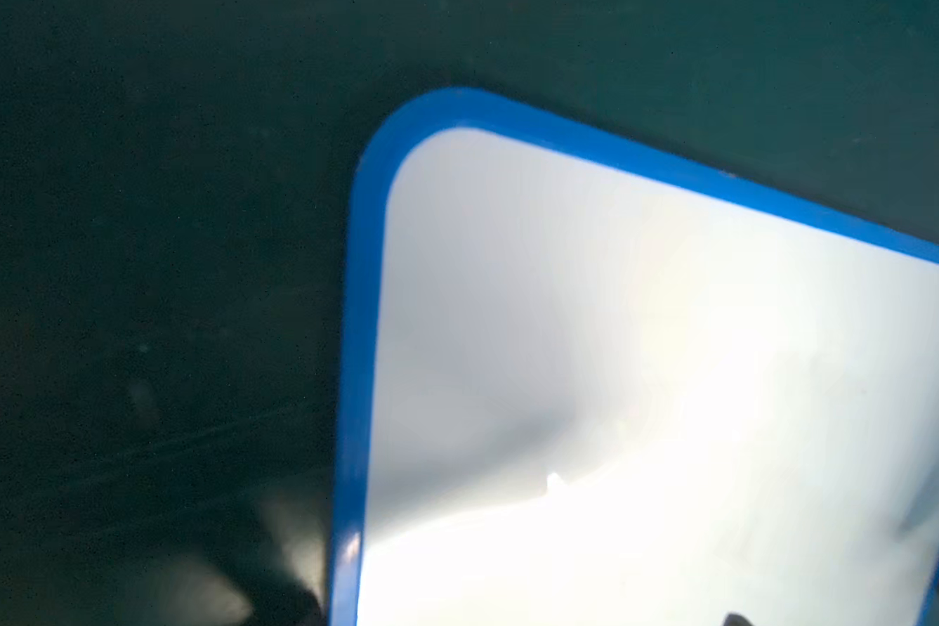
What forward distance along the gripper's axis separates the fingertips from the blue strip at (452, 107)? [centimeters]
Around 2.7 centimeters forward.
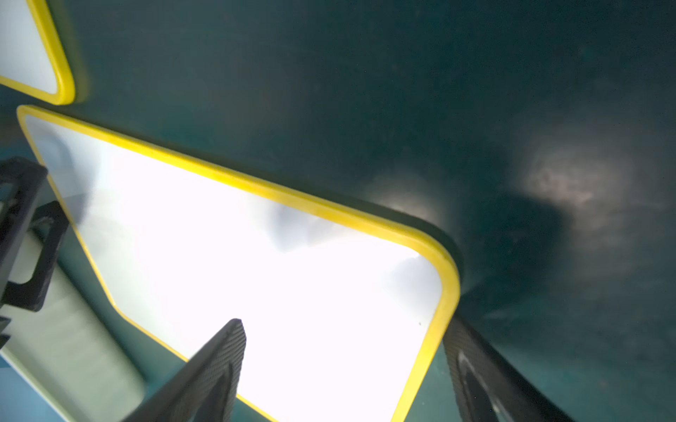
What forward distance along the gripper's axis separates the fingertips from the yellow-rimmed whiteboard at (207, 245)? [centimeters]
Around 4.8 centimeters forward.
